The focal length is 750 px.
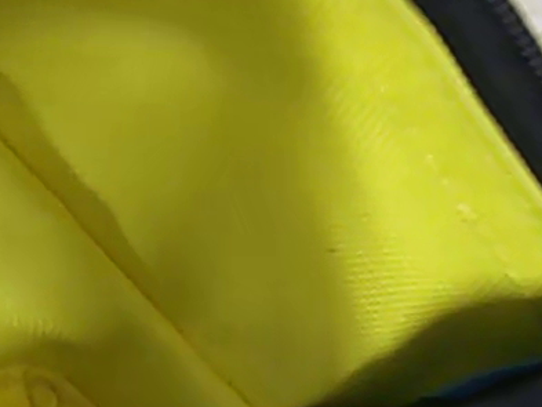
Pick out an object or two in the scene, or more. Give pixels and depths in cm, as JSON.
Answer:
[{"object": "yellow fabric", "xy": [71, 94], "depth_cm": 9.3}]

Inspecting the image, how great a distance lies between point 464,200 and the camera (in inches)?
4.37

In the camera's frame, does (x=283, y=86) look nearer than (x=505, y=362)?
Yes

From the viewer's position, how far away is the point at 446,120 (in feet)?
0.34

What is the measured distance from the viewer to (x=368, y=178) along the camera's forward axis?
0.350 feet

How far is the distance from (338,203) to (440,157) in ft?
0.04

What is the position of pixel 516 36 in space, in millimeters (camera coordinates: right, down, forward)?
(29, -21, 108)

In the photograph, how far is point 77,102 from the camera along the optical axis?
0.09 metres

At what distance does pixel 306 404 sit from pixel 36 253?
54 mm

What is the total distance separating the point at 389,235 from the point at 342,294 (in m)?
0.01

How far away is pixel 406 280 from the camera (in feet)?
0.38

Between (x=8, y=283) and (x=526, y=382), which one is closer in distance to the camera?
(x=8, y=283)

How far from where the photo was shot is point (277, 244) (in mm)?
110

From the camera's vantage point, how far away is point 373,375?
126 mm

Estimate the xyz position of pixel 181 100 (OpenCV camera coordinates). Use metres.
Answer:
(-0.011, -0.013, 0.096)

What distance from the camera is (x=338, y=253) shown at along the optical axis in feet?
0.37
